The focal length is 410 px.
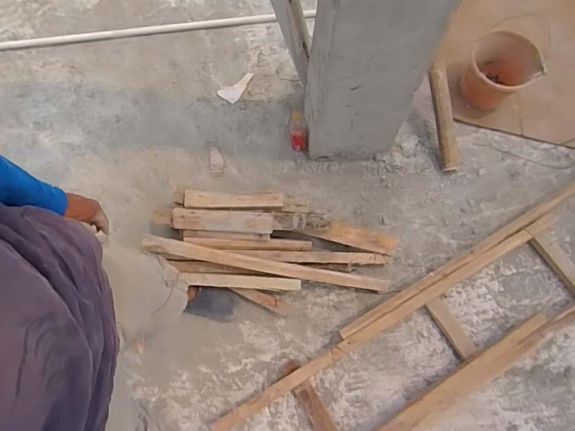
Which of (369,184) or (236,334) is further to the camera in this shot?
(369,184)

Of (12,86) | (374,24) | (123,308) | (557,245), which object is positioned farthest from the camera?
(12,86)

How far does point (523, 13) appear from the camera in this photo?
68.48 inches

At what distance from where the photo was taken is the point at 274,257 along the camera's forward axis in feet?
4.274

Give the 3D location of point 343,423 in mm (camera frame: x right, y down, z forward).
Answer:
(164, 615, 1222)

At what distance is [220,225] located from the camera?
124.6 centimetres

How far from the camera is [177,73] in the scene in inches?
65.30

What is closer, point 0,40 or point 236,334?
point 236,334

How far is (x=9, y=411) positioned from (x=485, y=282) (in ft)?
4.632

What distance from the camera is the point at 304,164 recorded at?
1.527 meters

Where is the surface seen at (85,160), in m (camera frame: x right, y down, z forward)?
(-0.733, -0.202, 1.498)

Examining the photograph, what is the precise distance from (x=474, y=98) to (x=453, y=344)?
91.4 centimetres

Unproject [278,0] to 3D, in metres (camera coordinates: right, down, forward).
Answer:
(-0.024, -0.566, 1.086)

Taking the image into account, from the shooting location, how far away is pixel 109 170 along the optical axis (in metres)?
1.497

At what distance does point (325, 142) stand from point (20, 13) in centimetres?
141.3

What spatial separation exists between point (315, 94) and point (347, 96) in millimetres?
102

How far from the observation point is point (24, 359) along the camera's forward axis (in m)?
0.312

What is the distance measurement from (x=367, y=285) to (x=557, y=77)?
126.0 centimetres

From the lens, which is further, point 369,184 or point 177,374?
point 369,184

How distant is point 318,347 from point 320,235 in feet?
1.163

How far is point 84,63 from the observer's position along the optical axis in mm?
1668

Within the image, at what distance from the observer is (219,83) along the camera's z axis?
64.57 inches

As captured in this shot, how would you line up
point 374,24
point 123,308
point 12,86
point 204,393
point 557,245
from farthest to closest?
point 12,86 → point 557,245 → point 204,393 → point 374,24 → point 123,308
